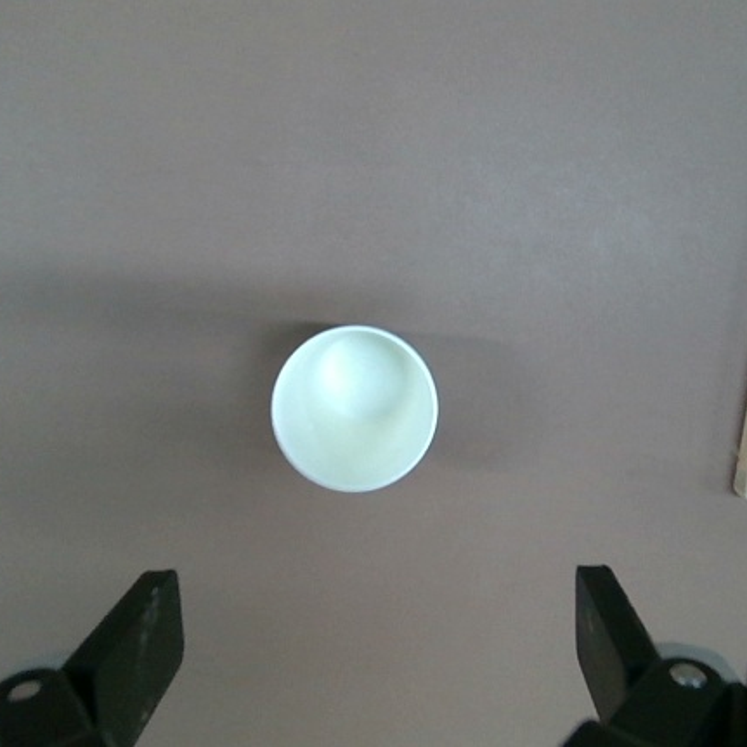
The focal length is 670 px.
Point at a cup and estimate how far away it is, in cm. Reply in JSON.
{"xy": [354, 399], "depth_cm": 36.6}
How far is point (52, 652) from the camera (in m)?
0.399
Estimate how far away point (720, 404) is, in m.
0.389
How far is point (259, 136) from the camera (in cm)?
36.6
